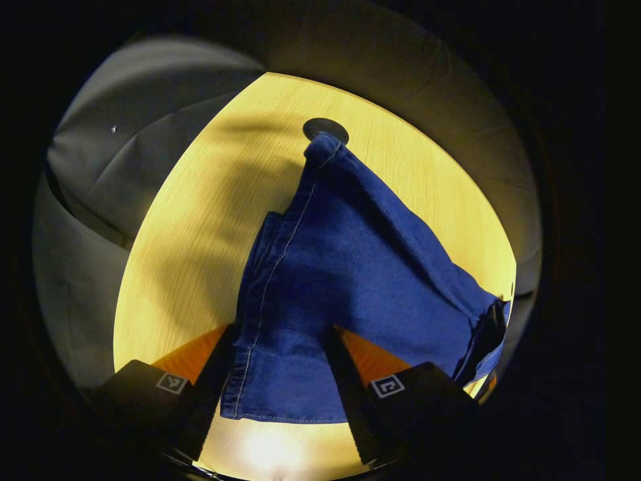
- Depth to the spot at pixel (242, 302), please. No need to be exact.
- That's 0.16 meters.
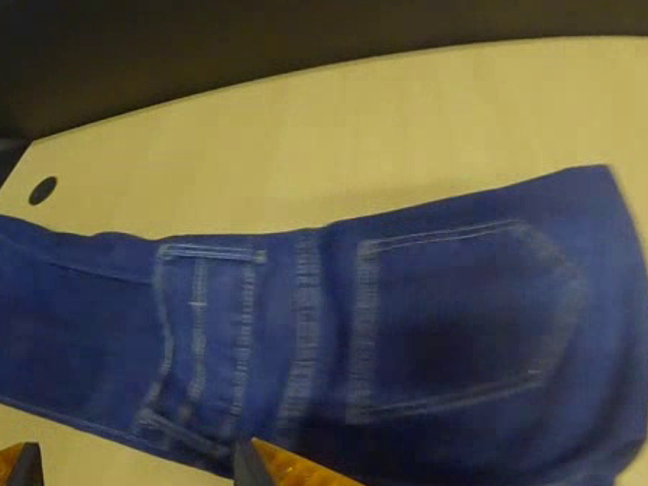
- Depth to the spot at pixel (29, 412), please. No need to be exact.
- That's 0.32 meters.
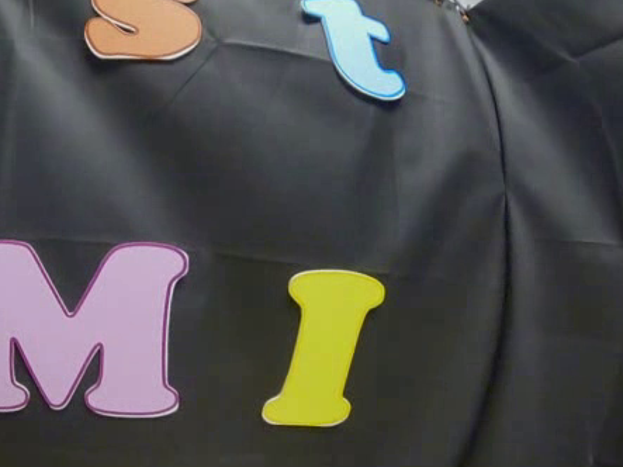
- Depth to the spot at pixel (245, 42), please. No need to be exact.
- That's 0.72 meters.
